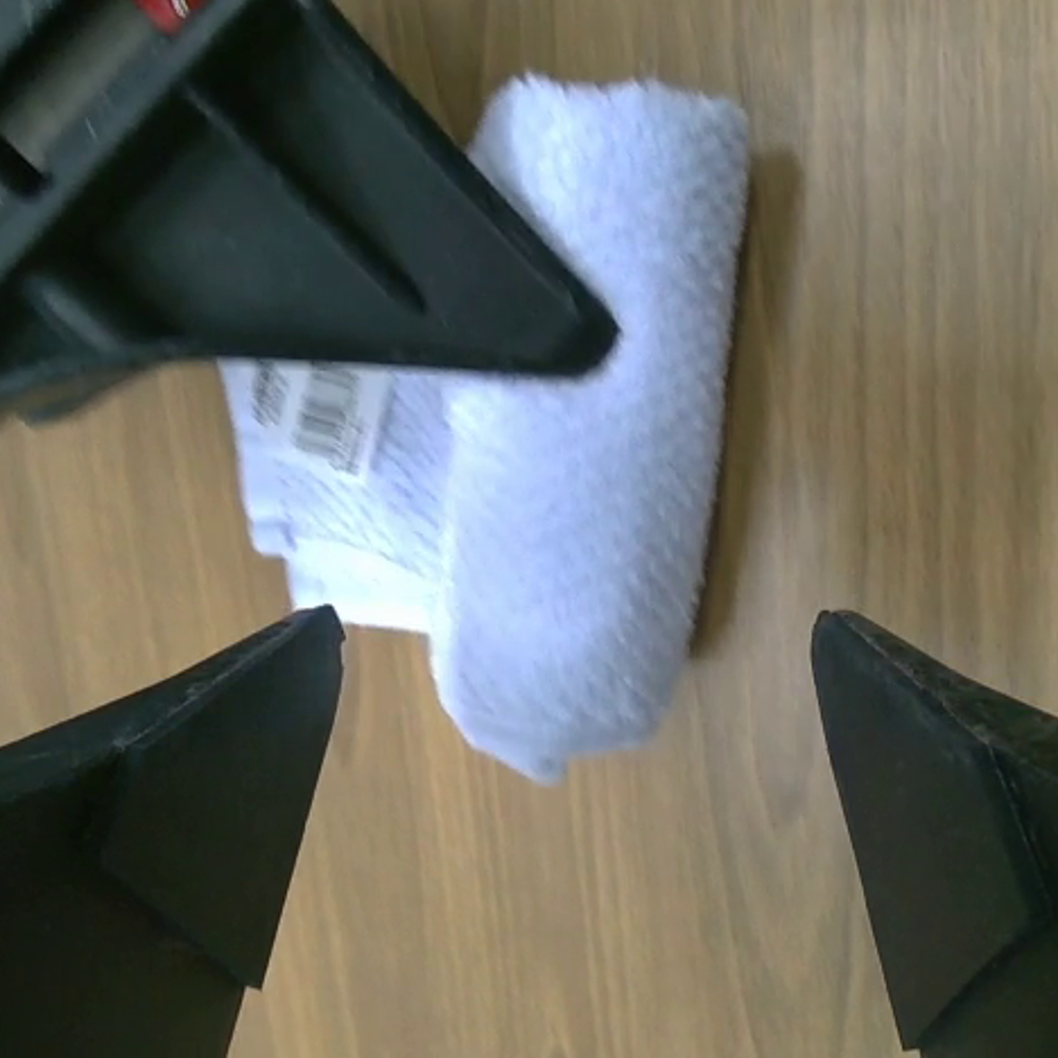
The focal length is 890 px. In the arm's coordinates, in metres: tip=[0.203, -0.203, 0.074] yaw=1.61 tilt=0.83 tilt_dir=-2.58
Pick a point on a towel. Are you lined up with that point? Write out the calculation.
Towel: pixel (521, 521)
Going straight down, the gripper lands at: (662, 580)
Gap right in the picture ≈ -0.026 m
Gap up in the picture ≈ 0.013 m
Picture right, in the arm's axes = (cos(yaw), sin(yaw)) = (cos(1.61), sin(1.61)) = (-0.039, 0.999)
Picture up, in the arm's axes = (-sin(yaw), cos(yaw)) = (-0.999, -0.039)
Move = gap right × picture right + gap up × picture up = -0.026 × (-0.039, 0.999) + 0.013 × (-0.999, -0.039) = (-0.012, -0.026) m
Goal = tip + move = (0.203, -0.203) + (-0.012, -0.026) = (0.191, -0.229) m
Length of the move = √((-0.012)² + (-0.026)²) = 0.029 m
Lined up (within 0.02 m)? 0.029 ≥ 0.02, so no
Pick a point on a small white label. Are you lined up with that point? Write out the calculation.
Small white label: pixel (319, 412)
Going straight down, the gripper lands at: (662, 580)
Gap right in the picture ≈ -0.095 m
Gap up in the picture ≈ 0.032 m
Picture right, in the arm's axes = (cos(yaw), sin(yaw)) = (cos(1.61), sin(1.61)) = (-0.039, 0.999)
Picture up, in the arm's axes = (-sin(yaw), cos(yaw)) = (-0.999, -0.039)
Move = gap right × picture right + gap up × picture up = -0.095 × (-0.039, 0.999) + 0.032 × (-0.999, -0.039) = (-0.028, -0.096) m
Goal = tip + move = (0.203, -0.203) + (-0.028, -0.096) = (0.175, -0.299) m
Length of the move = √((-0.028)² + (-0.096)²) = 0.100 m
Lined up (within 0.02 m)? 0.100 ≥ 0.02, so no
